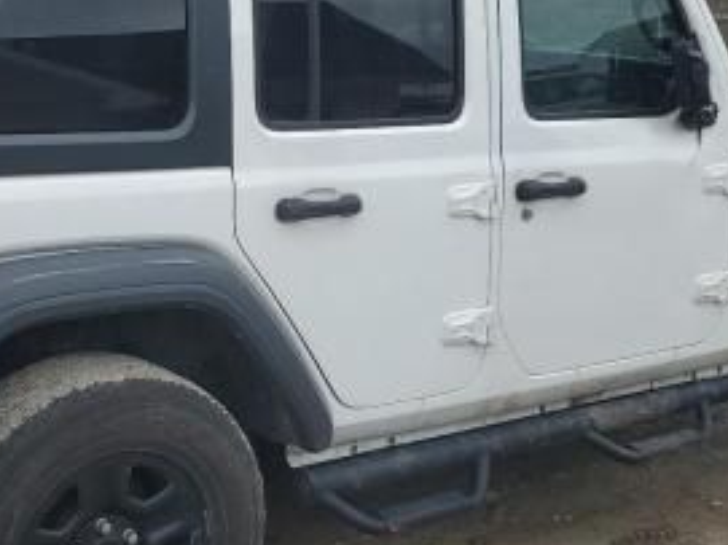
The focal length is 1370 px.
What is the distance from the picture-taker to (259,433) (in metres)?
3.58

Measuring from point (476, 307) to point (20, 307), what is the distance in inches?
56.3

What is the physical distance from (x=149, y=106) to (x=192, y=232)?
0.31 meters

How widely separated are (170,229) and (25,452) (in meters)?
0.63

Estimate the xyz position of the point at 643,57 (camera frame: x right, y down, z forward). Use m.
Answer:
(0.87, -0.67, 4.37)

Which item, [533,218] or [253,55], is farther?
[533,218]

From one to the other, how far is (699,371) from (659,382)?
0.21 m

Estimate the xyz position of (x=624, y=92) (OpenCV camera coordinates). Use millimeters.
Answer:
(793, -554, 4292)

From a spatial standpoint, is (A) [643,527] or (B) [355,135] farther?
(A) [643,527]

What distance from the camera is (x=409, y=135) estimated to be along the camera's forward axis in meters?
3.66

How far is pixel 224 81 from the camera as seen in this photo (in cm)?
328

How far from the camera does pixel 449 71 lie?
149 inches

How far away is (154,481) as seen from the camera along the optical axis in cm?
319

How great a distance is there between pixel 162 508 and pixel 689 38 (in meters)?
2.38

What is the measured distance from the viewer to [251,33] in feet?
11.0

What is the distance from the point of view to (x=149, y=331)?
3316 millimetres

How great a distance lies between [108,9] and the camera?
10.2 feet

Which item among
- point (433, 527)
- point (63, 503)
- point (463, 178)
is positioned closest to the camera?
point (63, 503)

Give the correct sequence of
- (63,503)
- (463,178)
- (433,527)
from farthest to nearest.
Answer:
(433,527), (463,178), (63,503)

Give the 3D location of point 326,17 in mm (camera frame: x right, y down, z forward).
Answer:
(-99, -658, 3524)

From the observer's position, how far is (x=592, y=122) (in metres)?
4.15

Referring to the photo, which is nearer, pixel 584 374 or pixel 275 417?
pixel 275 417

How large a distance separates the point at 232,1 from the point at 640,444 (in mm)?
2051
